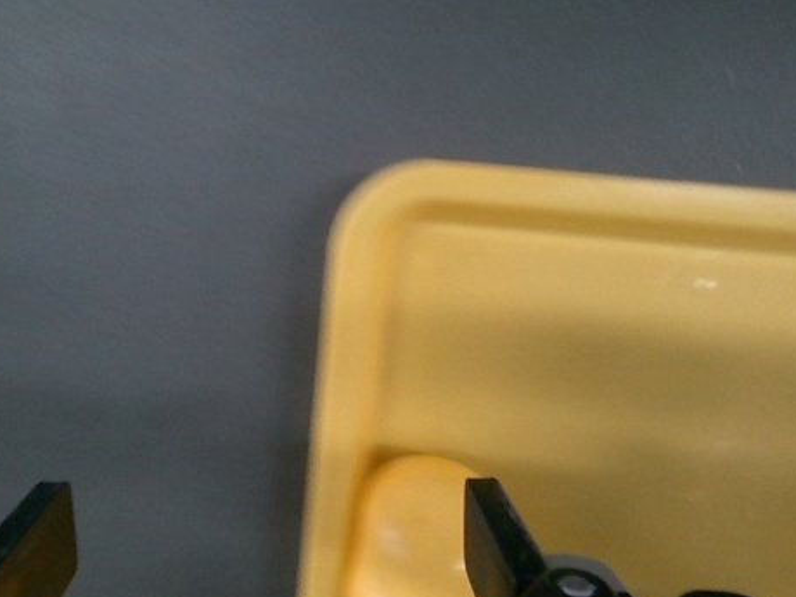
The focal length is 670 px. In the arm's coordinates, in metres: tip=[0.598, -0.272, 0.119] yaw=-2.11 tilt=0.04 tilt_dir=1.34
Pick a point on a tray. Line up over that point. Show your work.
Tray: pixel (632, 350)
Going straight down, the gripper lands at: (302, 383)
Offset right in the picture: about 0.139 m
Offset up in the picture: about 0.015 m
Picture right, in the arm's axes = (cos(yaw), sin(yaw)) = (cos(-2.11), sin(-2.11)) = (-0.513, -0.858)
Picture up, in the arm's axes = (-sin(yaw), cos(yaw)) = (0.858, -0.513)
Move = offset right * picture right + offset up * picture up = 0.139 * (-0.513, -0.858) + 0.015 * (0.858, -0.513) = (-0.058, -0.127) m
New position = tip + move = (0.598, -0.272) + (-0.058, -0.127) = (0.540, -0.399) m
Distance to move = sqrt((-0.058)^2 + (-0.127)^2) = 0.140 m
Already lined up (within 0.02 m)? 0.140 >= 0.02, so no
